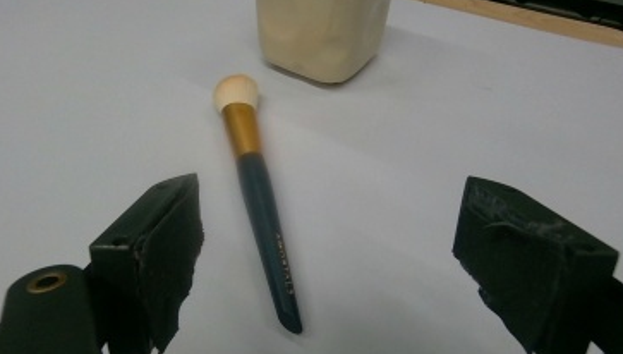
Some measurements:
Report the depth value at the spot at pixel (622, 227). (Unit: centimetres) Digits only. -> 21.0
the depth at the brush at (266, 225) in centimetres? Digits only. -> 18.4
What's the distance from my viewpoint to the spot at pixel (102, 100) in centimetres? Digits only. -> 26.2
distance from camera to the spot at pixel (244, 179) in centimetres? Digits only. -> 20.1
How much further from the camera does the spot at pixel (618, 59) appear to be than the spot at pixel (309, 85) in centimetres? Digits only. -> 4.9
In three-dimensional space, how far apart are the brush at (266, 225) and the spot at pixel (102, 100) in centimetres? Digits only. -> 17.1
How distant is the spot at pixel (69, 157) from the spot at pixel (328, 0) in centimetres? Digits only. -> 18.7
